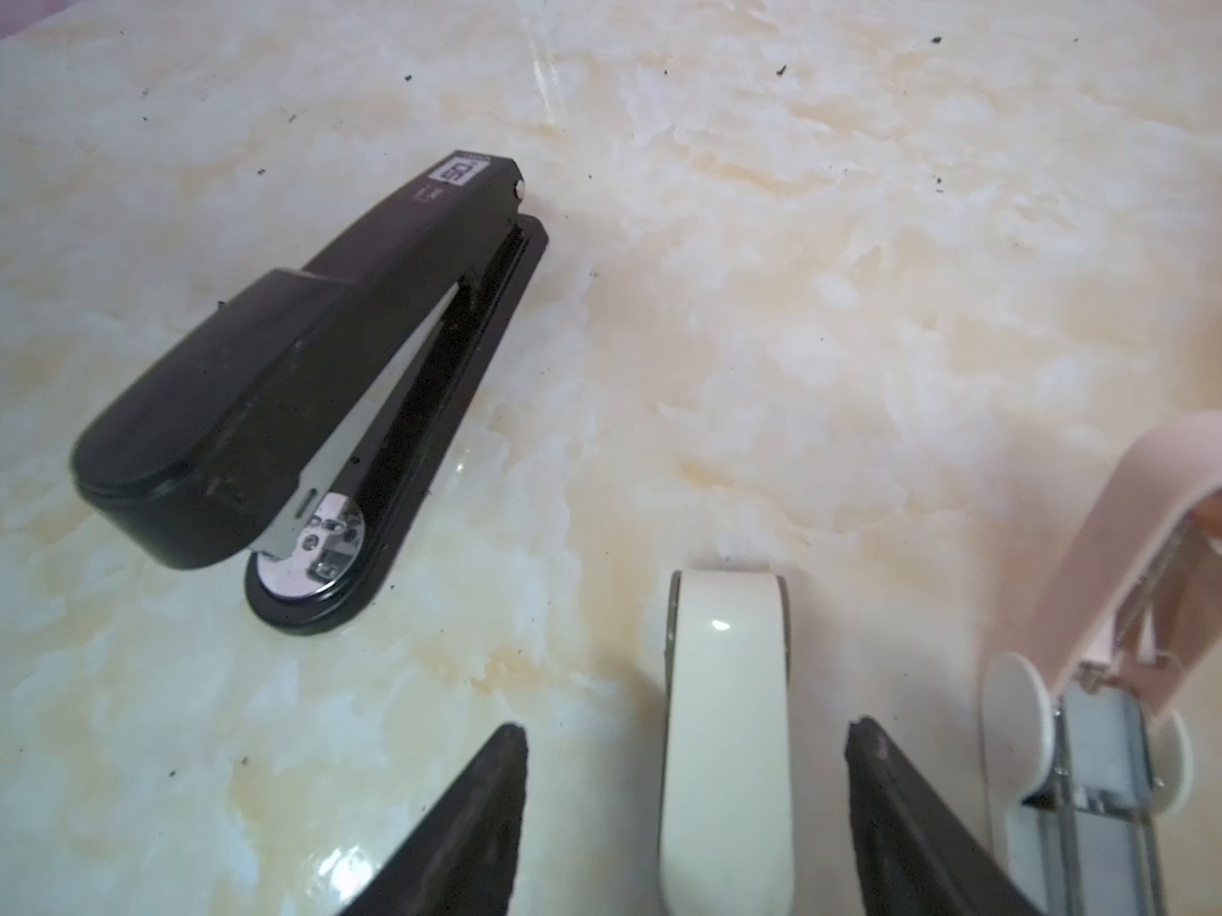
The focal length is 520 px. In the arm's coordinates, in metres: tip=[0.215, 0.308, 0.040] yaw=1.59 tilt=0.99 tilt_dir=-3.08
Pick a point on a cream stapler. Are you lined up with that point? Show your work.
Cream stapler: at (727, 735)
Going straight down, the gripper lands at: (676, 749)
Gap right in the image ~ 0.009 m
Gap up in the image ~ 0.002 m
Image right, in the arm's axes = (cos(yaw), sin(yaw)) = (cos(1.59), sin(1.59)) = (-0.019, 1.000)
Image up, in the arm's axes = (-sin(yaw), cos(yaw)) = (-1.000, -0.019)
Move = gap right * image right + gap up * image up = 0.009 * (-0.019, 1.000) + 0.002 * (-1.000, -0.019) = (-0.002, 0.009) m
Goal = tip + move = (0.215, 0.308) + (-0.002, 0.009) = (0.213, 0.317) m
Distance to move = sqrt((-0.002)**2 + 0.009**2) = 0.009 m
Lined up (within 0.02 m)? 0.009 < 0.02, so yes
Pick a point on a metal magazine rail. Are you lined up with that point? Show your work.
Metal magazine rail: at (1101, 791)
Going straight down, the gripper lands at: (676, 749)
Gap right in the image ~ 0.082 m
Gap up in the image ~ -0.007 m
Image right, in the arm's axes = (cos(yaw), sin(yaw)) = (cos(1.59), sin(1.59)) = (-0.019, 1.000)
Image up, in the arm's axes = (-sin(yaw), cos(yaw)) = (-1.000, -0.019)
Move = gap right * image right + gap up * image up = 0.082 * (-0.019, 1.000) + (-0.007) * (-1.000, -0.019) = (0.005, 0.082) m
Goal = tip + move = (0.215, 0.308) + (0.005, 0.082) = (0.220, 0.390) m
Distance to move = sqrt(0.005**2 + 0.082**2) = 0.082 m
Lined up (within 0.02 m)? 0.082 >= 0.02, so no
